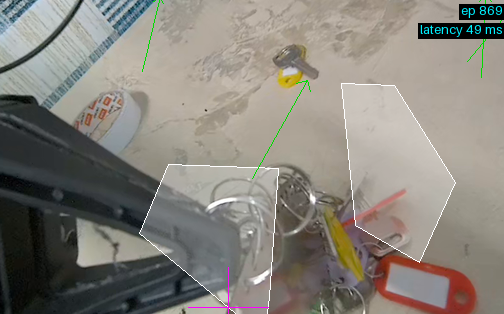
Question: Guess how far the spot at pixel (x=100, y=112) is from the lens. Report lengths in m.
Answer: Along the camera's viewing axis, the spot at pixel (x=100, y=112) is 0.473 m out.

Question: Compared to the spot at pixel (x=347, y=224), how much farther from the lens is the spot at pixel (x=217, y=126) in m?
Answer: Along the optical axis, the spot at pixel (x=217, y=126) lies beyond the spot at pixel (x=347, y=224) by 0.125 m.

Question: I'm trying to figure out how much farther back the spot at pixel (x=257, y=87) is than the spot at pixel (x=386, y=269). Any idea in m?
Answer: The depth of the spot at pixel (x=257, y=87) exceeds that of the spot at pixel (x=386, y=269) by 0.151 m.

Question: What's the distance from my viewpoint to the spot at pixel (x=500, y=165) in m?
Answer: Seen from the camera, the spot at pixel (x=500, y=165) lies at a depth of 0.250 m.

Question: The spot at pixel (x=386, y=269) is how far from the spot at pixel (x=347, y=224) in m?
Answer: In the real scene, the spot at pixel (x=347, y=224) and the spot at pixel (x=386, y=269) are separated by 0.034 m, point to point.

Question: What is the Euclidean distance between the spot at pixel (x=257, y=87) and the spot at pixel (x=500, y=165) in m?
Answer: The spot at pixel (x=257, y=87) and the spot at pixel (x=500, y=165) are 0.208 m apart.

